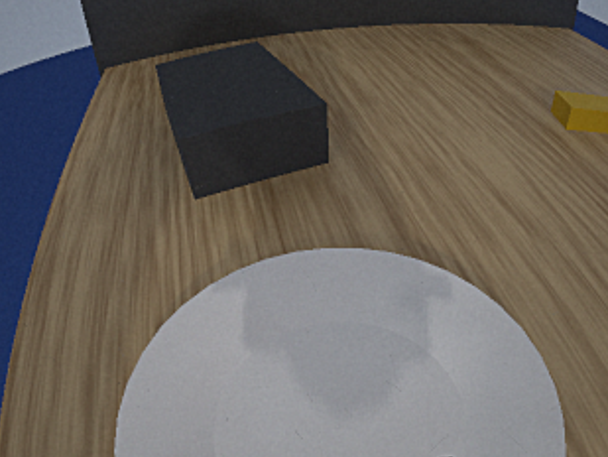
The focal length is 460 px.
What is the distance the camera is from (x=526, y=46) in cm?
64.1

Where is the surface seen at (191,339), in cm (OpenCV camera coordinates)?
(-6.2, 6.0, 23.8)

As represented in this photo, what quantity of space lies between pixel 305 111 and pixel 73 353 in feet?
0.785

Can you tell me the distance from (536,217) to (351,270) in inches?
6.41

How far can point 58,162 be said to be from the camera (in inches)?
86.04

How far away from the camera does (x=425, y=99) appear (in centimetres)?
47.7

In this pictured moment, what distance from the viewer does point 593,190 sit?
34.6 cm

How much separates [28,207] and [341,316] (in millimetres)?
2115

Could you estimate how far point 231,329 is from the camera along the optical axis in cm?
24.6

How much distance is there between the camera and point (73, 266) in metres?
0.307

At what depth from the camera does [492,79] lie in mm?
524

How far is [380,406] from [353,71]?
1.429 feet

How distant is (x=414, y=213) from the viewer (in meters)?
0.329

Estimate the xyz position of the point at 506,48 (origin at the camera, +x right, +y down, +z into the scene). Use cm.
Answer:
(31.2, -28.6, 62.6)
